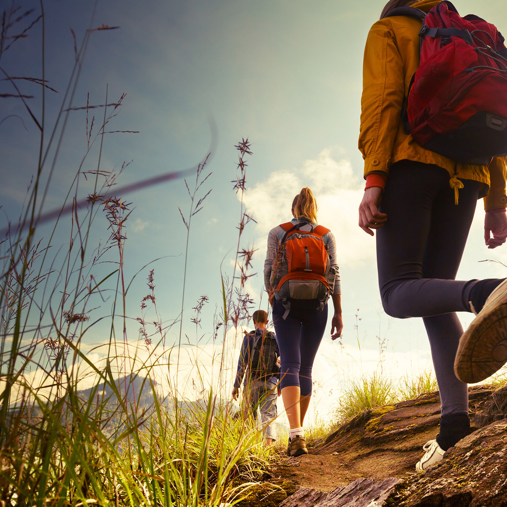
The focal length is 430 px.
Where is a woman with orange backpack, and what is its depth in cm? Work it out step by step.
Location: (300, 304)
Edges: (295, 455), (304, 187)
Size in the image = √((304 - 295)² + (455 - 187)²) = 268 px
True size ≈ 154.5 cm
Depth = focal length × true size / size in the image = 430 × 154.5 / 268 = 247.9 cm
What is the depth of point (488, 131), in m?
1.398
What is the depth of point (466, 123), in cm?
137.9
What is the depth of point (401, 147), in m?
1.479
